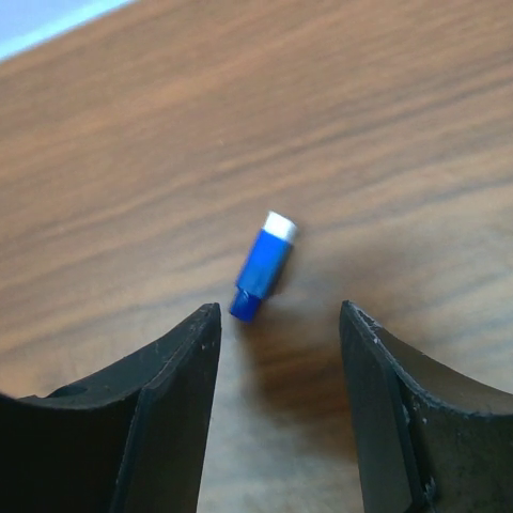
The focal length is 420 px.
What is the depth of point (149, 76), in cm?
18.2
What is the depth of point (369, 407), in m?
0.099
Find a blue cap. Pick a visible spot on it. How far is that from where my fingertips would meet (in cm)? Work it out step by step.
Where the fingertips would meet: pixel (278, 313), depth ≈ 14.9 cm
Blue cap: pixel (263, 264), depth ≈ 14.5 cm
Ahead = object depth - fingertip depth = 14.5 - 14.9 = -0.4 cm
Right of the fingertips ≈ -0.5 cm
Down from the fingertips ≈ -1.7 cm
Straight-line distance = sqrt(ahead^2 + right^2 + down^2) = sqrt((-0.4)^2 + (-0.5)^2 + (-1.7)^2) = 1.8 cm
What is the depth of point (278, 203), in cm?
16.3
